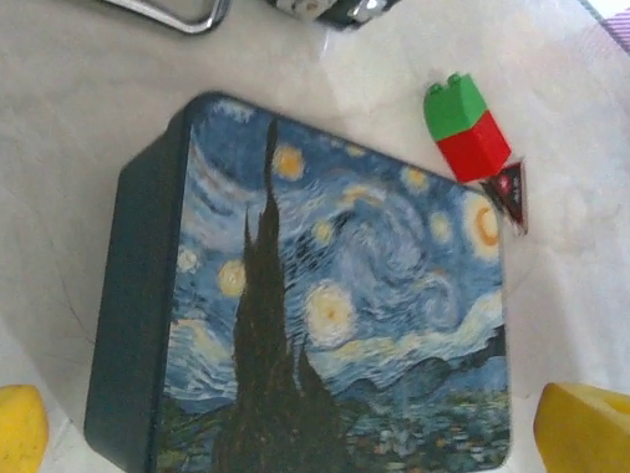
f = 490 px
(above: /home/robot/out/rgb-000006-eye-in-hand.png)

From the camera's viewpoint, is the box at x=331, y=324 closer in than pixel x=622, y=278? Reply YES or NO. YES.
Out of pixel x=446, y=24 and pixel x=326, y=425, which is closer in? pixel x=326, y=425
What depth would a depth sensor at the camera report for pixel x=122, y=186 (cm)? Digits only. 20
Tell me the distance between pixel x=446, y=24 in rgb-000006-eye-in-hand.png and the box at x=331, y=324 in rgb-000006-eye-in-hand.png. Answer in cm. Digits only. 32
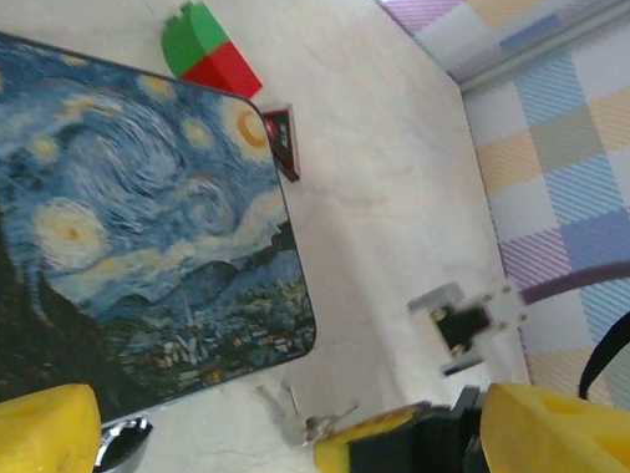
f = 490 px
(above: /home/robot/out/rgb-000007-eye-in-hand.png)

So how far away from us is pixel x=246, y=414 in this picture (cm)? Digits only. 28
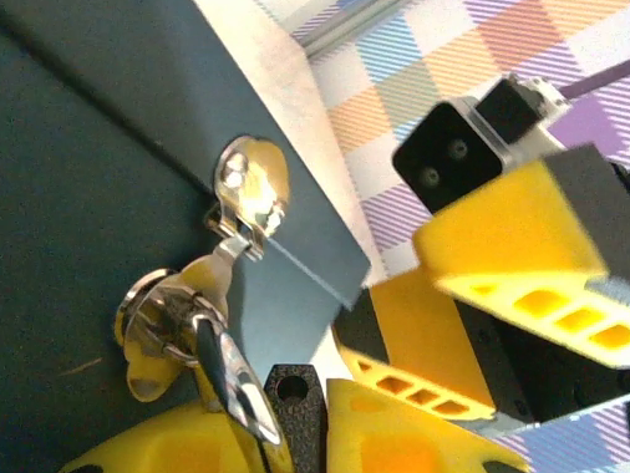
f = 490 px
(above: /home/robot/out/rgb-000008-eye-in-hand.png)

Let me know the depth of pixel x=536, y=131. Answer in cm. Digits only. 20
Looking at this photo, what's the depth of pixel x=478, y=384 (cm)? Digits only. 17
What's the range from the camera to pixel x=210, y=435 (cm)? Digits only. 7
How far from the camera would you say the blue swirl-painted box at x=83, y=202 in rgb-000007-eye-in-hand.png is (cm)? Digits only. 15
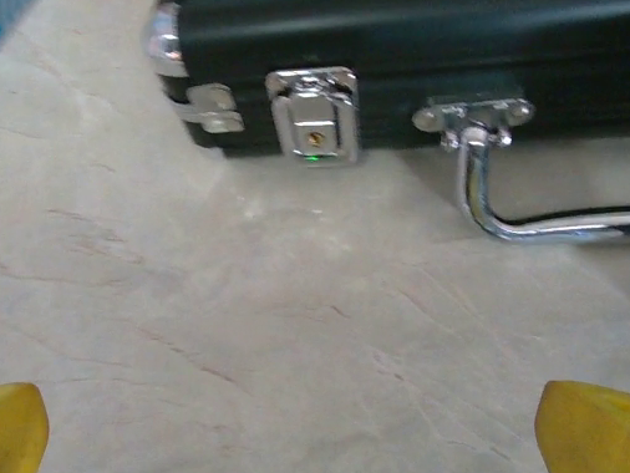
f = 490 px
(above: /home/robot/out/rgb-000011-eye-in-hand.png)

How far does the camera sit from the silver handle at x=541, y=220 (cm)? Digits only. 16
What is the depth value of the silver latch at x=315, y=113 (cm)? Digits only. 15
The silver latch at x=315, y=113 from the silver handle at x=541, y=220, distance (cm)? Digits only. 8
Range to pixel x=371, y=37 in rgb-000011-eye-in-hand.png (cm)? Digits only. 14
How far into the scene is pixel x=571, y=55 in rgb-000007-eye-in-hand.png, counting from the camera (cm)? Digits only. 79
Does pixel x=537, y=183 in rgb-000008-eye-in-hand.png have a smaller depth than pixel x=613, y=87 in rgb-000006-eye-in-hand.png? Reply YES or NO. YES.
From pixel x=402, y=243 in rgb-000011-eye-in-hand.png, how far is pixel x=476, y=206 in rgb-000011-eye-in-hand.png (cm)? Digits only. 3
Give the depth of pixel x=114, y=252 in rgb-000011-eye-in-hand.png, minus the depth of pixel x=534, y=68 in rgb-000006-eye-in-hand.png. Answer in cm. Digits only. -31
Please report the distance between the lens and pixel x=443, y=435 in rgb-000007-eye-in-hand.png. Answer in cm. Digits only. 24
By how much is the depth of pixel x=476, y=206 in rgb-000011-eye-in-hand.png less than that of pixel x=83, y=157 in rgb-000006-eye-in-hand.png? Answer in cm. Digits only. 4
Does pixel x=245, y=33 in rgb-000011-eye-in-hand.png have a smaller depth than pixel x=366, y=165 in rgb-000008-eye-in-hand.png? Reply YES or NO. YES.
